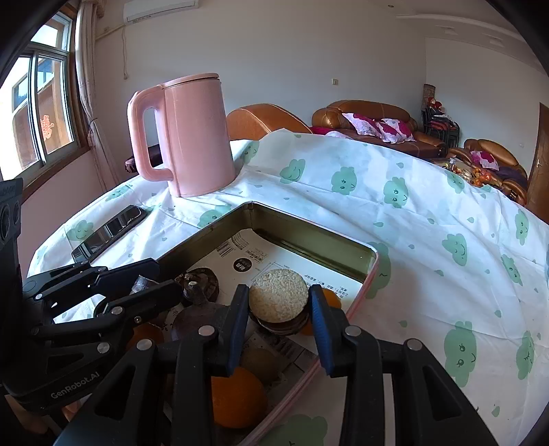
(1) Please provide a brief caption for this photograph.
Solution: A black gripper reaching into a filled container
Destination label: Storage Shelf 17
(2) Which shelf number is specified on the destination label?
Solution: Storage Shelf 17
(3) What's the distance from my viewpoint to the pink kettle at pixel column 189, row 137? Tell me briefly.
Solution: I'd estimate 29.9 cm.
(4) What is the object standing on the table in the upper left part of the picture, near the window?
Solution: It is a pink jug or kettle with a large handle.
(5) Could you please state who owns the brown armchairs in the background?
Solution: The ownership of the armchairs cannot be determined from the photograph.
